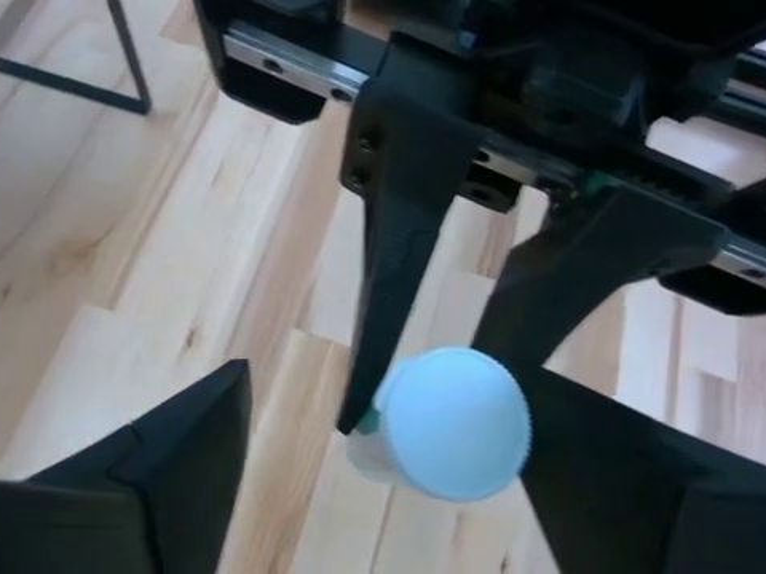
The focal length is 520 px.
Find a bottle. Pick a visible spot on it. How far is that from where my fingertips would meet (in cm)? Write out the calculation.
Where the fingertips would meet: pixel (373, 382), depth ≈ 11.0 cm
Bottle: pixel (439, 439), depth ≈ 8.4 cm
Ahead = object depth - fingertip depth = 8.4 - 11.0 = -2.6 cm
Right of the fingertips ≈ 0.8 cm
Down from the fingertips ≈ 0.5 cm
Straight-line distance = √(ahead² + right² + down²) = √((-2.6)² + 0.8² + 0.5²) = 2.8 cm
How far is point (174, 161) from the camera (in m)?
0.365
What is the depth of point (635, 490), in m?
0.065
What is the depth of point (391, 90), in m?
0.114
